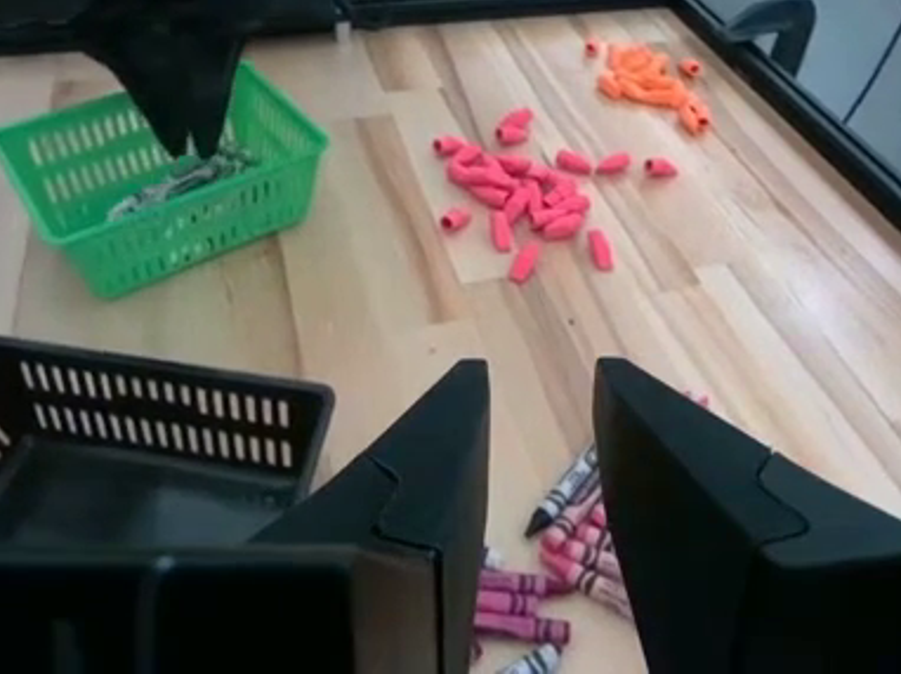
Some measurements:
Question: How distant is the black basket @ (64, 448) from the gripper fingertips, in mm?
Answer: About 304 mm.

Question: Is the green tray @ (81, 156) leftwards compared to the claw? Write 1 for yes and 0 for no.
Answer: 1

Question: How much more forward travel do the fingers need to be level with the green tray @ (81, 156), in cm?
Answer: About 34.1 cm.

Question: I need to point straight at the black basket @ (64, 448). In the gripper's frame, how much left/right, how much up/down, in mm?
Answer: Left 194 mm, then down 141 mm.

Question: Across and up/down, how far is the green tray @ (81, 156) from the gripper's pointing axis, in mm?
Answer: Left 244 mm, then down 46 mm.

